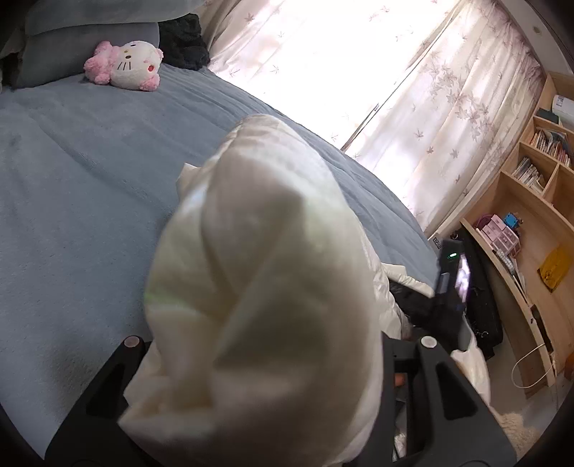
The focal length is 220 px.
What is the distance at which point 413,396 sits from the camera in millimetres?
53

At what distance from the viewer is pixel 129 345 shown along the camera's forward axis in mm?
63

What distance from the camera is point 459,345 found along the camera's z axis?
0.091m

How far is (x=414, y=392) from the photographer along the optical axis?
0.053m

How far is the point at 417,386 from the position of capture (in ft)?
0.174

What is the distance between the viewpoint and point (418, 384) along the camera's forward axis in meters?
0.053
